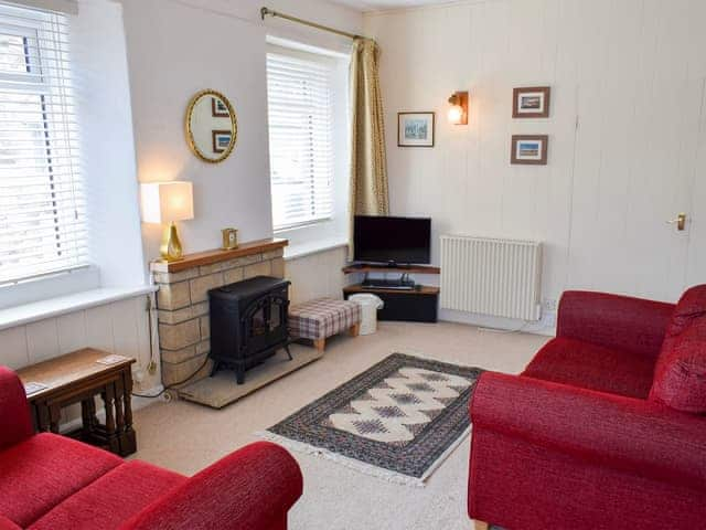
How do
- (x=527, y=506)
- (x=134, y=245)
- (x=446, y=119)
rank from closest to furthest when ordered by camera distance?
(x=527, y=506) < (x=134, y=245) < (x=446, y=119)

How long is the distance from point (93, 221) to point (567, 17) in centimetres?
353

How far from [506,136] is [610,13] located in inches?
42.8

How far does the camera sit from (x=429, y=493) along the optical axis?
270cm

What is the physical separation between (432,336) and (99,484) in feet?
10.7

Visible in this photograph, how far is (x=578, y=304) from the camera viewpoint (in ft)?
10.8

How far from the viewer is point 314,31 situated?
4754 mm

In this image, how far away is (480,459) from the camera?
2281mm

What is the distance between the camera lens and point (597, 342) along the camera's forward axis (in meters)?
3.25

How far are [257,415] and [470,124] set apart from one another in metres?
2.89

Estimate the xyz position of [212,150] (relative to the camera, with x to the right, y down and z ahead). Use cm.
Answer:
(-89, -72, 391)

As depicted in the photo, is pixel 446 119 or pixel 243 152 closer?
pixel 243 152

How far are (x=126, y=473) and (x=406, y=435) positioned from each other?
5.11ft

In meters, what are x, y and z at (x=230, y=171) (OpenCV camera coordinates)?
(-0.81, -0.62, 4.08)

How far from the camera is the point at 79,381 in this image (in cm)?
277

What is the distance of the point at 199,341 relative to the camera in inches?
151

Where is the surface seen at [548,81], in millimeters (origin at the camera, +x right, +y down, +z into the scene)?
(1461, -1371, 4613)

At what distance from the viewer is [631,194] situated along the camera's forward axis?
4445mm

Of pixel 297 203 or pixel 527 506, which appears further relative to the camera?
pixel 297 203

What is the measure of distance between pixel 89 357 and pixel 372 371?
1.80 meters

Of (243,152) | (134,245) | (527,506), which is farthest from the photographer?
(243,152)

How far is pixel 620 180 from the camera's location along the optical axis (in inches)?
176

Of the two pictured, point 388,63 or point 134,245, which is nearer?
point 134,245
